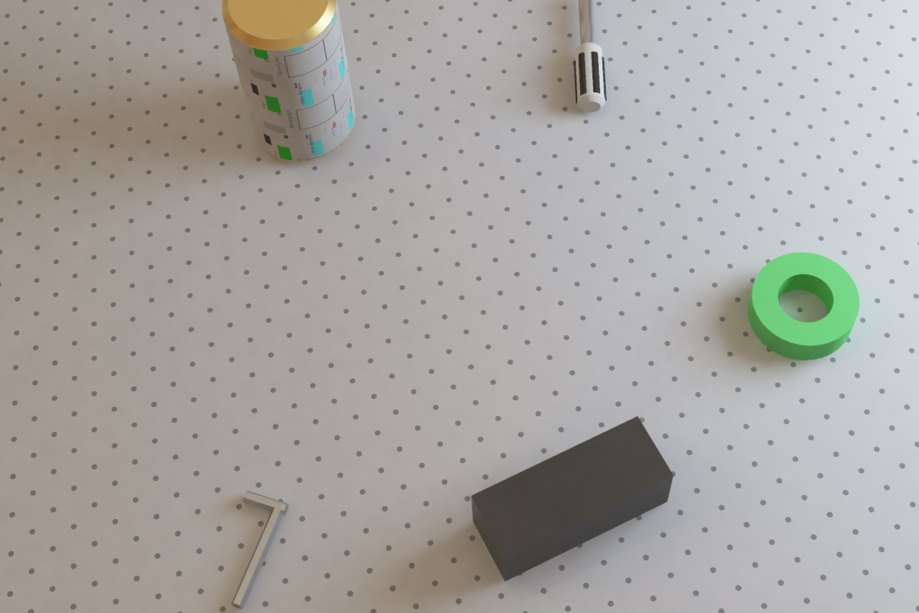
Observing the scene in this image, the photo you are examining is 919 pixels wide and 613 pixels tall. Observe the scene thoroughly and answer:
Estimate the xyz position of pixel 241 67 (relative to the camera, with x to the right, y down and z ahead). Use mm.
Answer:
(-128, -140, 904)

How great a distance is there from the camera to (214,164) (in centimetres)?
97.6

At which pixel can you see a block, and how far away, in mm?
(571, 498), 820 mm

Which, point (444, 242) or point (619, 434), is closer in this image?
point (619, 434)

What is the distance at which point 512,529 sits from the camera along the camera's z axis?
0.813m

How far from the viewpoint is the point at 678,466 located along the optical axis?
0.868m

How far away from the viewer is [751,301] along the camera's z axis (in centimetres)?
89.9

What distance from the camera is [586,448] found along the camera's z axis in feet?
2.733

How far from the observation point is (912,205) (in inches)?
37.17

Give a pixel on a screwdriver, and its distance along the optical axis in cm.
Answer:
(589, 63), 98.1 cm

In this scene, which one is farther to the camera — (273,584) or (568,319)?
(568,319)

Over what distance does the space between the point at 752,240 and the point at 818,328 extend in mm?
79

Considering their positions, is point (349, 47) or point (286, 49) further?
point (349, 47)

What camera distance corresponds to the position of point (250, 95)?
0.924 meters

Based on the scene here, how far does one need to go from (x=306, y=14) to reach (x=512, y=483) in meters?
0.289

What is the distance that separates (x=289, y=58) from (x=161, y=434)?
228mm

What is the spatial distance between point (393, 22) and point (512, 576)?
39.0 cm

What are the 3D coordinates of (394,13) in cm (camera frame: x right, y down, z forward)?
(-4.3, -19.5, 102.8)

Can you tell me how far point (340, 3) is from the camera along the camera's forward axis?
103.4 centimetres
